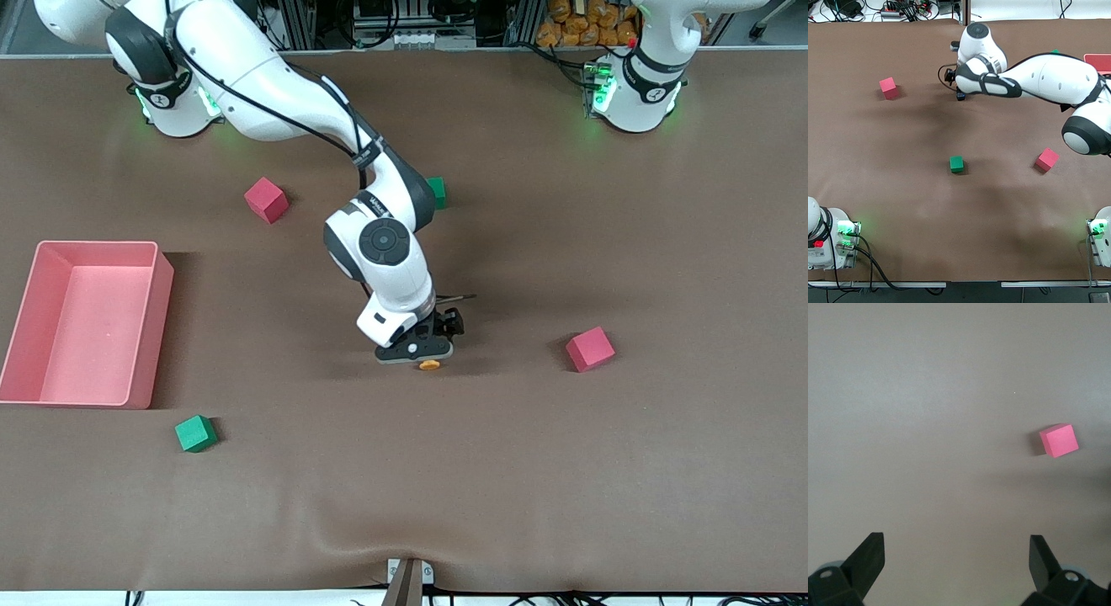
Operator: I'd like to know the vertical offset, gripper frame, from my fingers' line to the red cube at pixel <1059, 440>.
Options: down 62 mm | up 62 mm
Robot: up 62 mm
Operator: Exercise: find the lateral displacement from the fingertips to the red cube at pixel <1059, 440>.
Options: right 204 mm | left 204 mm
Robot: right 204 mm
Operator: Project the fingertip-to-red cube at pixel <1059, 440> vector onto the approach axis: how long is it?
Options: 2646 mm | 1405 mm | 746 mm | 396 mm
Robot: 396 mm
